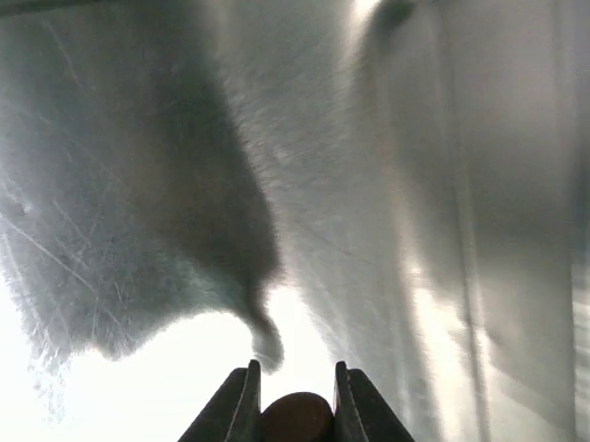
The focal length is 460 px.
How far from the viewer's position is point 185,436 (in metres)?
0.062

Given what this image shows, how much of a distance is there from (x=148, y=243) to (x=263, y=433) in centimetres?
4.9

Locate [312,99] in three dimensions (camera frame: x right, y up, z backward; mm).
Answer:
(4, 29, -110)

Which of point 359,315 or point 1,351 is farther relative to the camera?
point 359,315

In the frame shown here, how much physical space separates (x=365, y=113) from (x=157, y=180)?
5.3 centimetres

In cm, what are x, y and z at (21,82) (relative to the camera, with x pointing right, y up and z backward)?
(-5.6, 2.9, -9.4)

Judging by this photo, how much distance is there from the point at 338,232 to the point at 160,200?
4.4 cm

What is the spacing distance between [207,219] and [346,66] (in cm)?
4.9

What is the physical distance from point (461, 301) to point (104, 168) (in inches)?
3.95

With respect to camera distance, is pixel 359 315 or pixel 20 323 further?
pixel 359 315

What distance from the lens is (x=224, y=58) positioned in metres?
0.103

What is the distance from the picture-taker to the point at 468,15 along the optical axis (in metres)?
0.112

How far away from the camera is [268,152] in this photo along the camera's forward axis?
110mm

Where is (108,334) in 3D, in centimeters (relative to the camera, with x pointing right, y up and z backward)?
(-4.5, -2.7, -10.8)

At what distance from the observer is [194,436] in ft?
0.204

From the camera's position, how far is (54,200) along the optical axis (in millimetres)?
100

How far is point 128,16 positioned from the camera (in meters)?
0.096

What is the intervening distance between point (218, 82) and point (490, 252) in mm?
85

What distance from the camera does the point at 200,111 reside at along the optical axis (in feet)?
0.341

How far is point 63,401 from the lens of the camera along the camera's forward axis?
0.108m
